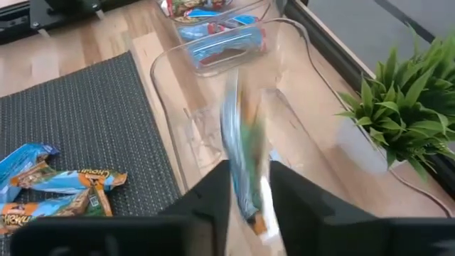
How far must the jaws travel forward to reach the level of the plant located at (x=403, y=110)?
0.090 metres
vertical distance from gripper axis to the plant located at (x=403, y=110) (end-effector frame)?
up 0.003 metres
